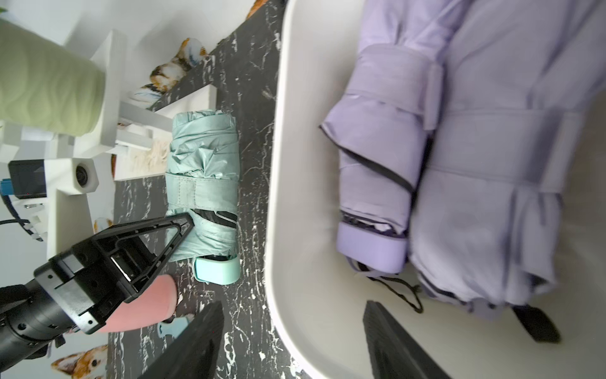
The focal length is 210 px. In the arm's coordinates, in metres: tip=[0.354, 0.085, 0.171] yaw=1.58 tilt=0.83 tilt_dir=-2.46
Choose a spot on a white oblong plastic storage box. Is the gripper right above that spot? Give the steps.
White oblong plastic storage box: pixel (318, 296)
Where the gripper would land: (360, 275)
Offset right in the image ≈ -0.020 m
Offset up in the image ≈ -0.011 m
Image right, in the arm's axes = (cos(yaw), sin(yaw)) = (cos(1.58), sin(1.58)) = (-0.009, 1.000)
Image up, in the arm's axes = (-sin(yaw), cos(yaw)) = (-1.000, -0.009)
Move = offset right * image right + offset up * image up = -0.020 * (-0.009, 1.000) + (-0.011) * (-1.000, -0.009) = (0.011, -0.020) m
Target = tip + move = (0.354, 0.085) + (0.011, -0.020) = (0.365, 0.065) m
Length of the move = sqrt(0.011^2 + (-0.020)^2) = 0.023 m
Lined up (within 0.02 m)? 0.023 >= 0.02, so no
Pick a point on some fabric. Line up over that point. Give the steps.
Fabric: pixel (203, 166)
Where the gripper would land: (360, 275)
Offset right in the image ≈ -0.137 m
Offset up in the image ≈ 0.090 m
Image right, in the arm's axes = (cos(yaw), sin(yaw)) = (cos(1.58), sin(1.58)) = (-0.009, 1.000)
Image up, in the arm's axes = (-sin(yaw), cos(yaw)) = (-1.000, -0.009)
Move = offset right * image right + offset up * image up = -0.137 * (-0.009, 1.000) + 0.090 * (-1.000, -0.009) = (-0.089, -0.138) m
Target = tip + move = (0.354, 0.085) + (-0.089, -0.138) = (0.265, -0.053) m
Length of the move = sqrt((-0.089)^2 + (-0.138)^2) = 0.164 m
Already lined up (within 0.02 m)? 0.164 >= 0.02, so no
